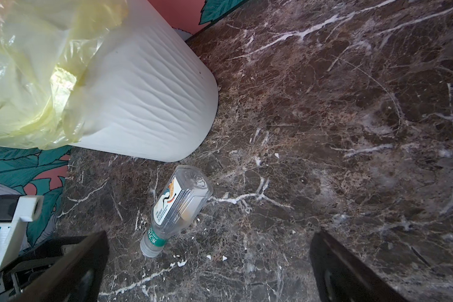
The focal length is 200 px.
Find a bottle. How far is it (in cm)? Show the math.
Location: (179, 209)
Edges: (149, 257), (200, 169)
Apparent size = sqrt((200 - 149)^2 + (257 - 169)^2) = 102 px
Actual size ≈ 16.7 cm
Distance from the camera = focal length * actual size / apparent size = 200 * 16.7 / 102 = 32.7 cm
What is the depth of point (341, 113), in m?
0.27
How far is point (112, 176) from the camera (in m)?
0.55
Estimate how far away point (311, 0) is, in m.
0.35
